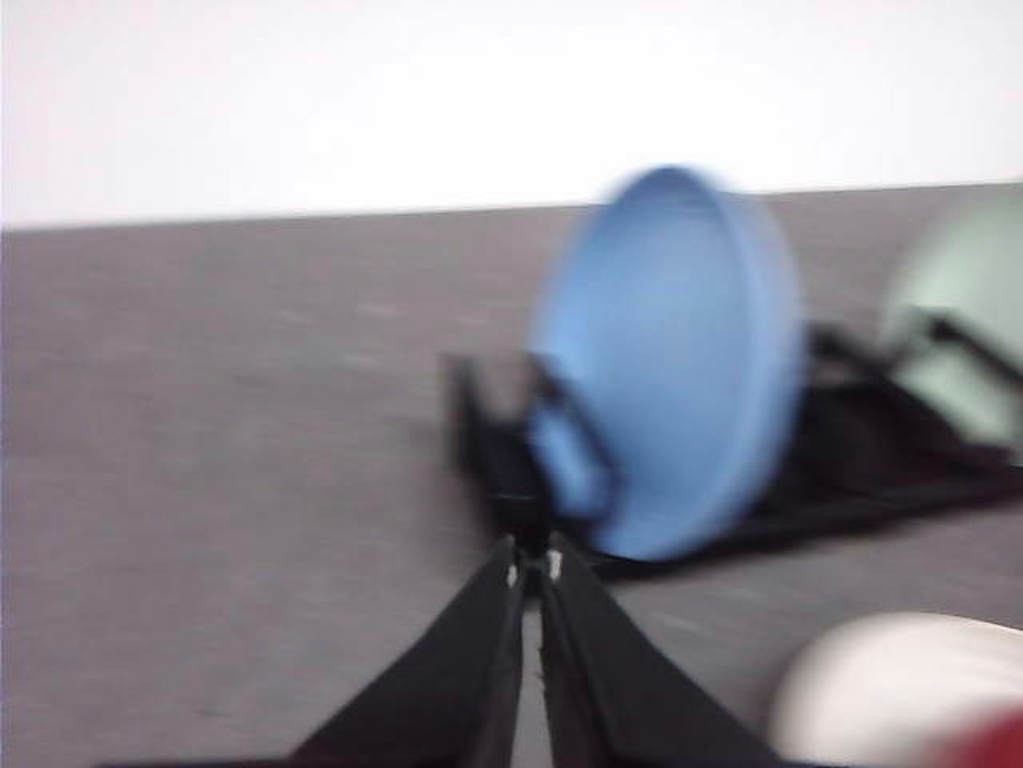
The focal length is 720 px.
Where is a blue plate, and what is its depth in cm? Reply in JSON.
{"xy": [668, 328], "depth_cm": 38.7}
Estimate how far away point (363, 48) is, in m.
0.66
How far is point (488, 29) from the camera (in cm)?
68.1
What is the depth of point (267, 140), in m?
0.69
